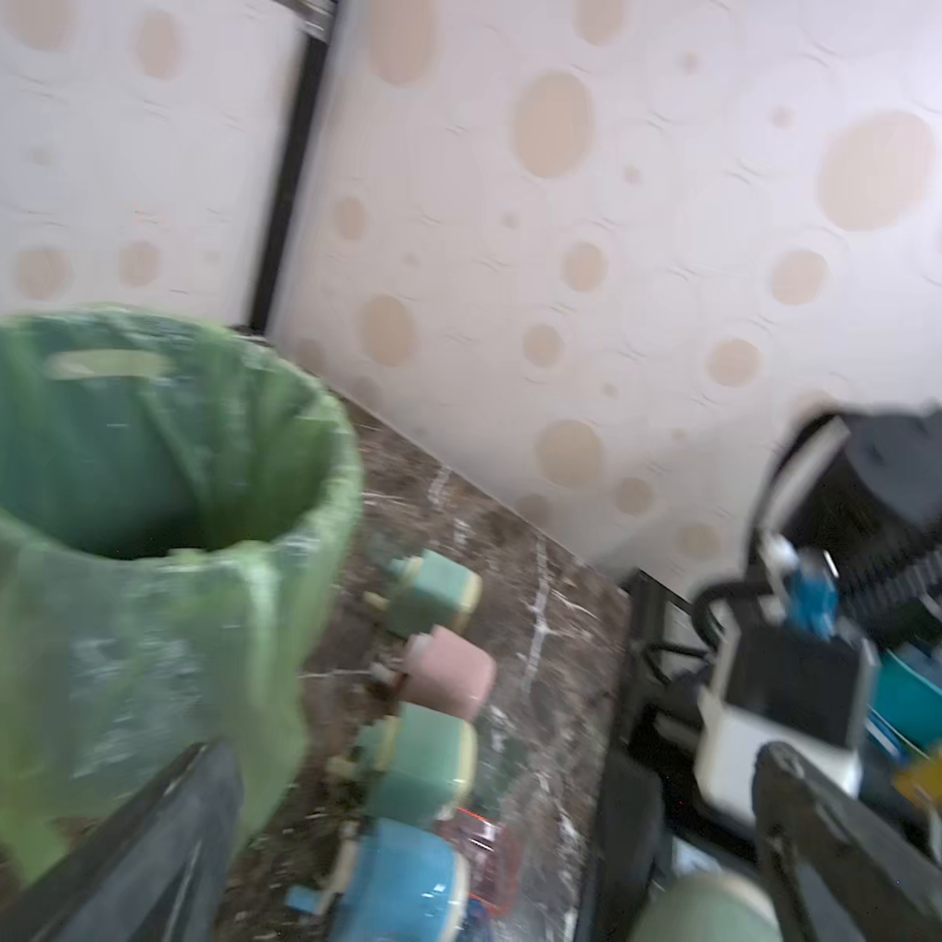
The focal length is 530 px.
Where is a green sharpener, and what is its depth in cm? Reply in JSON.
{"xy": [430, 593], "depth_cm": 50.2}
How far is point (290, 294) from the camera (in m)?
0.865
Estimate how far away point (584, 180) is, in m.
0.650
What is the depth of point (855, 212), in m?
0.567
